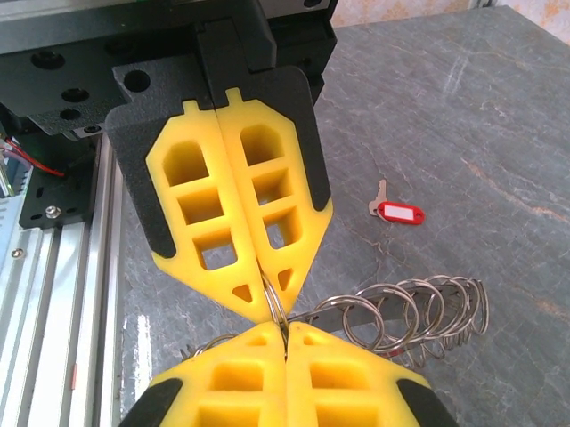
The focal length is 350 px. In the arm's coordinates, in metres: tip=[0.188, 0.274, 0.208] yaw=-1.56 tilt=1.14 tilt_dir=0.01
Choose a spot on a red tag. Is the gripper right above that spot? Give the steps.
Red tag: pixel (398, 213)
Spot straight below the gripper: below the picture
Offset right in the picture ≈ 0.111 m
Offset up in the picture ≈ 0.192 m
Picture right, in the arm's axes = (cos(yaw), sin(yaw)) = (cos(-1.56), sin(-1.56)) = (0.011, -1.000)
Picture up, in the arm's axes = (-sin(yaw), cos(yaw)) = (1.000, 0.011)
Move = offset right · picture right + offset up · picture up = 0.111 · (0.011, -1.000) + 0.192 · (1.000, 0.011) = (0.193, -0.109) m
New position = tip + move = (0.188, 0.274) + (0.193, -0.109) = (0.381, 0.165) m
Length of the move = √(0.193² + (-0.109)²) = 0.222 m
Lined up (within 0.02 m)? 0.222 ≥ 0.02, so no
